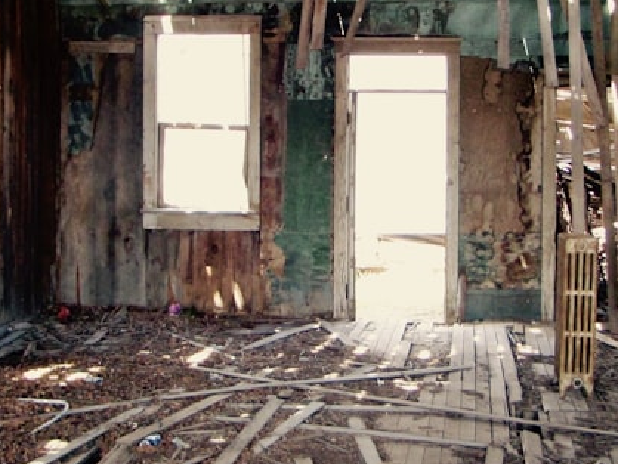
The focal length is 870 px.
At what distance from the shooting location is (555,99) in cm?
724

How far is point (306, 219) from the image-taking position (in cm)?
779

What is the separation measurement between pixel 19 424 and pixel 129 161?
3.38 meters

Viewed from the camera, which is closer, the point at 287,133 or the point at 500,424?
the point at 500,424

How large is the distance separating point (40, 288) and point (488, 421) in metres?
4.52

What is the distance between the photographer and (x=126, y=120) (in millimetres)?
7976

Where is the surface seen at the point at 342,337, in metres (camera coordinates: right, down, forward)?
(0.28, 0.85, 7.16)

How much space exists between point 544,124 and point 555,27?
84 centimetres

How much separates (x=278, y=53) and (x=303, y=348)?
264cm

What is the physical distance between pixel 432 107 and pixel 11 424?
11.2 metres

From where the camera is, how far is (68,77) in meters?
8.01

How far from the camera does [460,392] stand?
5.73 metres

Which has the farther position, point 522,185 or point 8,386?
point 522,185

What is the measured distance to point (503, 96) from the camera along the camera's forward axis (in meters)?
7.41

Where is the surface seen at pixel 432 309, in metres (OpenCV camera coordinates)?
(1.27, 0.78, 8.90)

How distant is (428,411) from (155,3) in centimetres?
459

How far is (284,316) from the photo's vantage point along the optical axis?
25.9 feet

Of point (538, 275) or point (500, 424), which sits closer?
point (500, 424)

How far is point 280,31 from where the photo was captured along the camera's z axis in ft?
25.2

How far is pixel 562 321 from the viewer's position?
18.1 feet

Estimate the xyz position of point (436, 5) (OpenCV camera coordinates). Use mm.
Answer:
(1122, -1989, 7450)
